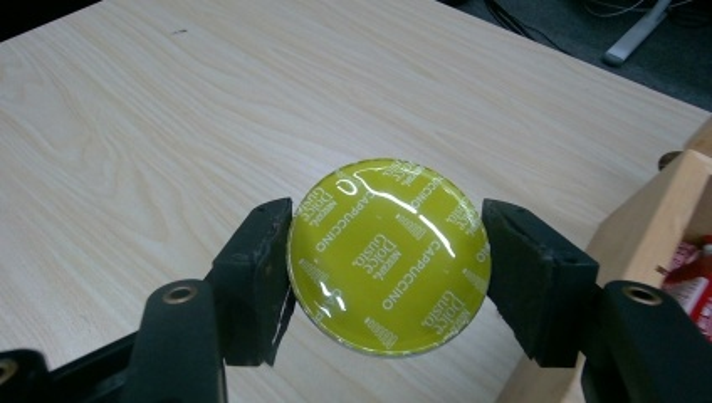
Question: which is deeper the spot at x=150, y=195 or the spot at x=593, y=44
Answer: The spot at x=593, y=44 sits farther back.

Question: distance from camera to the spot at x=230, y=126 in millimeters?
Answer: Its depth is about 286 mm.

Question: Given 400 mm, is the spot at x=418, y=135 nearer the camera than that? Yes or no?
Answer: Yes

